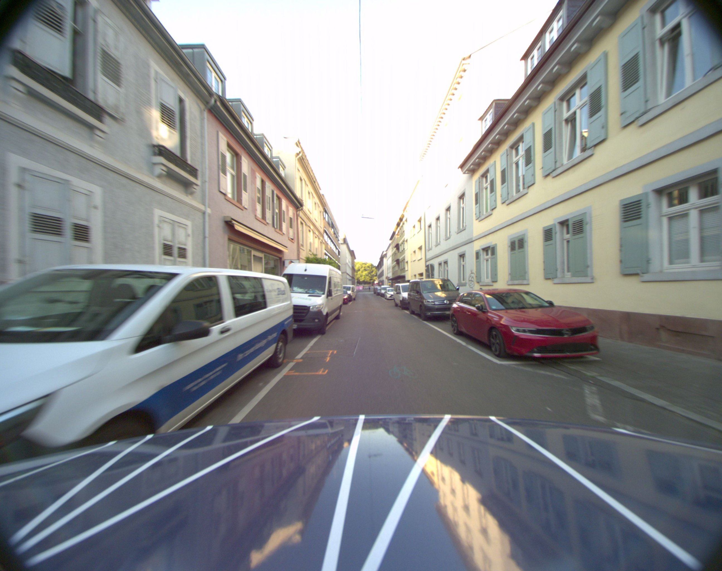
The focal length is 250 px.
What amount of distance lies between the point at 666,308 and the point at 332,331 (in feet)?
29.4

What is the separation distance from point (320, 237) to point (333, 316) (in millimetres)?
20851

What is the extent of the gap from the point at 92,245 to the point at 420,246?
25944 mm

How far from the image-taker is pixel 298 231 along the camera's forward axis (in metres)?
20.0

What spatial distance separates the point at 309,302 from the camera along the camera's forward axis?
324 inches

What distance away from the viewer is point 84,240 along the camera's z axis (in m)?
4.85

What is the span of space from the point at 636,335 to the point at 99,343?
9160 millimetres

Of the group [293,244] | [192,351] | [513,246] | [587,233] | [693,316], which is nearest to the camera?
[192,351]

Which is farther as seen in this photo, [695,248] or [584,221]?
[584,221]

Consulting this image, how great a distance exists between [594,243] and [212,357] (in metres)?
9.06

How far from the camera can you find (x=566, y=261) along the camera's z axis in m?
7.98

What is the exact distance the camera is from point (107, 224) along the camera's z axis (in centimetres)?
531

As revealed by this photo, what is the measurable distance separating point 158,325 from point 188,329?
439 millimetres

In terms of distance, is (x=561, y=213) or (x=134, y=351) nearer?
(x=134, y=351)

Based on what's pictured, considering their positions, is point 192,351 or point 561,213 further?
point 561,213

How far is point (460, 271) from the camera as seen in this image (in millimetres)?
16739

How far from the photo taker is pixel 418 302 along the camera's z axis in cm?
1232

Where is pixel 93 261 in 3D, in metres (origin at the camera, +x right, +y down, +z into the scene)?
(-5.34, -0.52, 5.03)

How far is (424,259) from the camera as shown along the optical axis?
2577 centimetres

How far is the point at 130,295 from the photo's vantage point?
251 centimetres

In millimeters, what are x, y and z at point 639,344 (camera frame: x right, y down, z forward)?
(6247, 1262, 5708)

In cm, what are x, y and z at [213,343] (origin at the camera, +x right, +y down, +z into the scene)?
(-170, 63, 290)

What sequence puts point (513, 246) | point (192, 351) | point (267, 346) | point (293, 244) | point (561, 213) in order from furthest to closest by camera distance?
point (293, 244)
point (513, 246)
point (561, 213)
point (267, 346)
point (192, 351)
